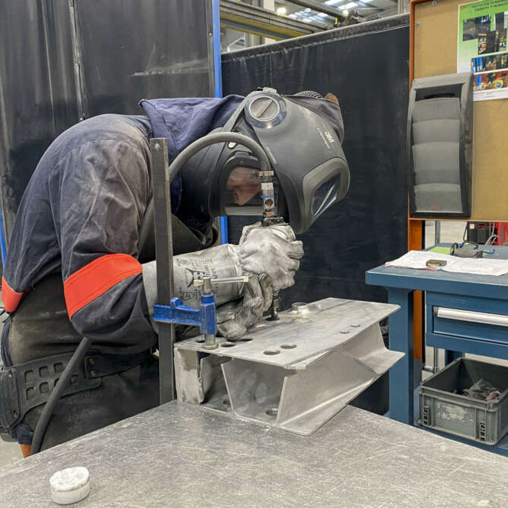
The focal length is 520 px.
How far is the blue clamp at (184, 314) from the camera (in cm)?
86.9
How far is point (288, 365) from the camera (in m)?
0.880
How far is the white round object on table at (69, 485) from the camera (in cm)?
62.0
